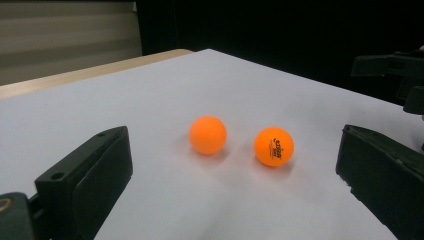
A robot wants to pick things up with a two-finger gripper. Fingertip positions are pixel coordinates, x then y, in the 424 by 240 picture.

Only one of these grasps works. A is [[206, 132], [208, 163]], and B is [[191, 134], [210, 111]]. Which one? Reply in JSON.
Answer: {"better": "A", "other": "finger_hits_object"}

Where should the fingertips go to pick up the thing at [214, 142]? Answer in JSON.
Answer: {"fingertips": [[182, 130], [234, 164]]}

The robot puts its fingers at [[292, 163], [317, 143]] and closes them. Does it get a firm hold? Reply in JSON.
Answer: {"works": false, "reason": "finger_hits_object"}

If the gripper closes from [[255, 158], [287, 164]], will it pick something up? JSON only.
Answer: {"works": false, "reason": "too_narrow"}

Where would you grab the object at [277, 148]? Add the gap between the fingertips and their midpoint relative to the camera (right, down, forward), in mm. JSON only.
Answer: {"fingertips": [[253, 139], [290, 179]], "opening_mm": 63, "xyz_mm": [60, 39, 226]}

